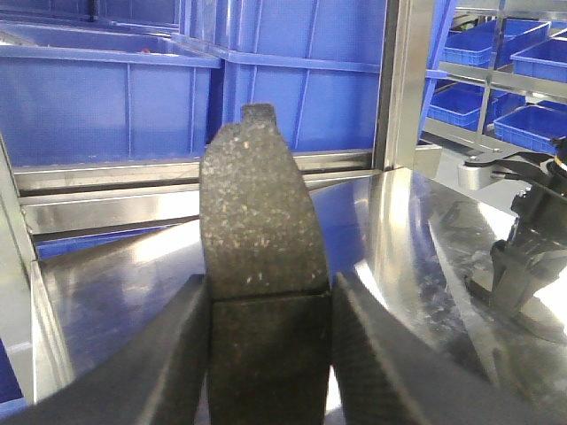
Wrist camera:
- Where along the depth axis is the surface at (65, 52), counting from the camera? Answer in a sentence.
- The distance from the camera to the surface at (65, 52) is 590 millimeters.
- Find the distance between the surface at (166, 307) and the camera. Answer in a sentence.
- The scene depth at the surface at (166, 307) is 96 millimeters.
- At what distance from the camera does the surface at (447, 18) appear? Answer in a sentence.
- Relative to the camera, the surface at (447, 18) sits at a depth of 841 millimeters.
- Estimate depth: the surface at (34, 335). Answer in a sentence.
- The depth of the surface at (34, 335) is 435 millimeters.
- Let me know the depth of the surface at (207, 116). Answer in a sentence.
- The surface at (207, 116) sits 747 millimeters from the camera.
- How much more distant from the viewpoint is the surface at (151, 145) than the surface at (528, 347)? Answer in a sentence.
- The distance from the camera to the surface at (151, 145) minus the distance to the surface at (528, 347) comes out to 312 millimeters.
